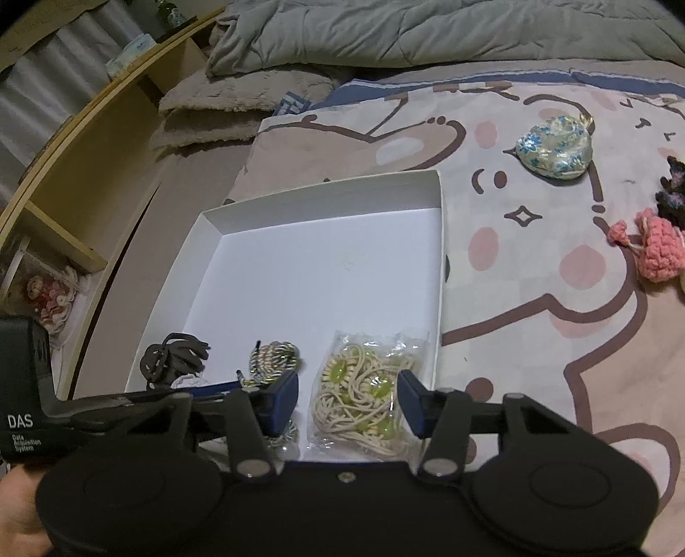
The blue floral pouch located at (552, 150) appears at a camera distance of 0.25 m.
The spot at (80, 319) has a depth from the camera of 0.49 m.
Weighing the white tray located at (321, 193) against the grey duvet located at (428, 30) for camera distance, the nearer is the white tray.
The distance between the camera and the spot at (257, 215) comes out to 0.37 m.
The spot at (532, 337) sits 0.20 m from the camera.
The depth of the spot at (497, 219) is 0.27 m.
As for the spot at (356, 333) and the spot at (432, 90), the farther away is the spot at (432, 90).
